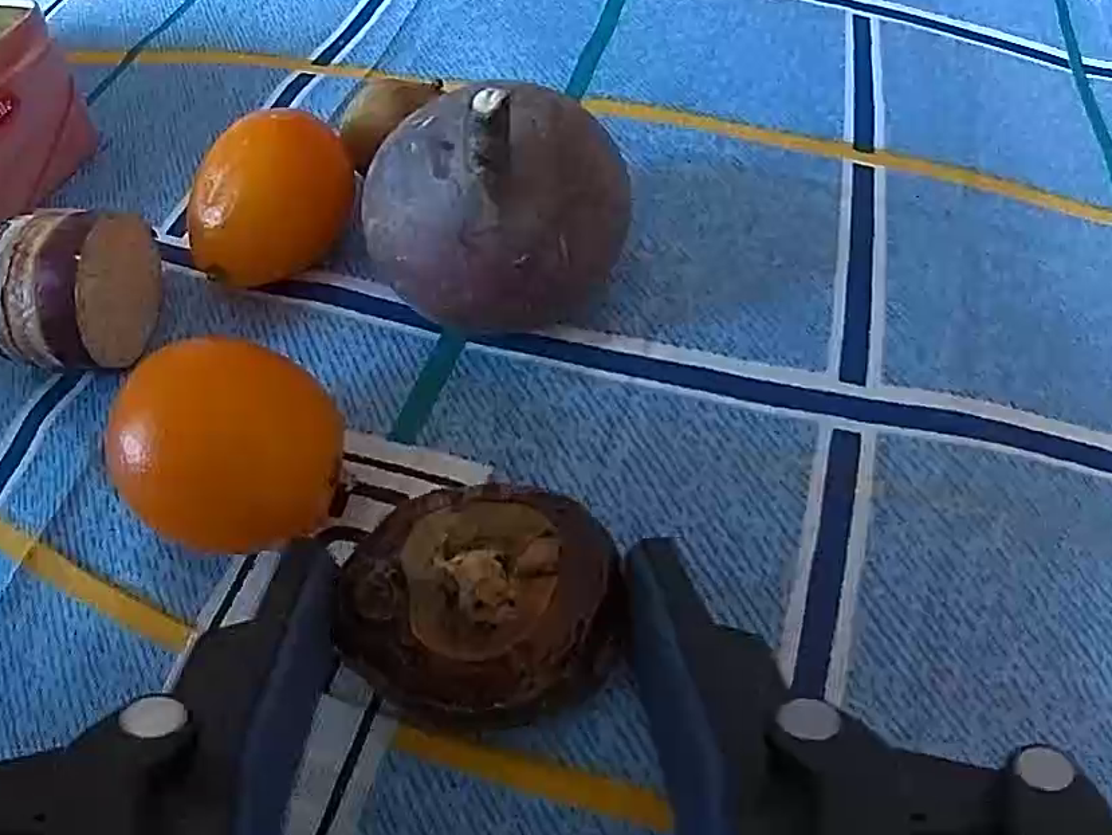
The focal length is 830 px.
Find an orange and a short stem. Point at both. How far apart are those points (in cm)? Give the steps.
Orange: pixel (226, 443), depth: about 12.0 cm
Short stem: pixel (488, 125), depth: about 11.9 cm
Gap across the image: about 6.2 cm
Depth gap = 12.0 - 11.9 = 0.1 cm
Total distance = sqrt(gap across the image^2 + depth gap^2) = sqrt(6.2^2 + 0.1^2) = 6.2 cm
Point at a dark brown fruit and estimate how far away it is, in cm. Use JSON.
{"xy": [484, 604], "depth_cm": 10.3}
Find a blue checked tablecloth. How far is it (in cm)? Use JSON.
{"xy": [934, 282], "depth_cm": 15.7}
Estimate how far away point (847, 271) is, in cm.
16.2
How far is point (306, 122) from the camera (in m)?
0.167
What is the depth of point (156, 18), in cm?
27.3
